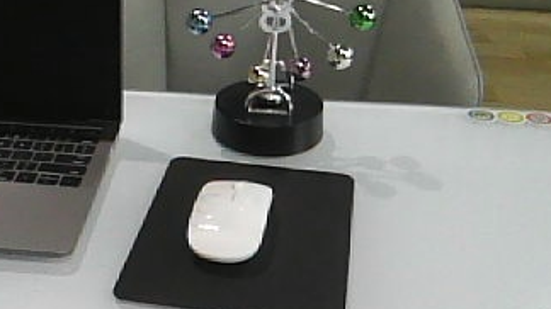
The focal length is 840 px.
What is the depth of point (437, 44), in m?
0.903
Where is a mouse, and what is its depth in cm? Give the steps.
Position in the image: (230, 213)
Opposite edges: (191, 211), (263, 229)
Size in pixels = √((263 − 191)² + (229 − 211)²) = 74 px
Real size ≈ 5.8 cm
Distance from the camera = focal length × real size ÷ size in pixels = 840 × 5.8 ÷ 74 = 65.8 cm
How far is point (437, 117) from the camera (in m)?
0.832
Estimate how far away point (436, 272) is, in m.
0.625
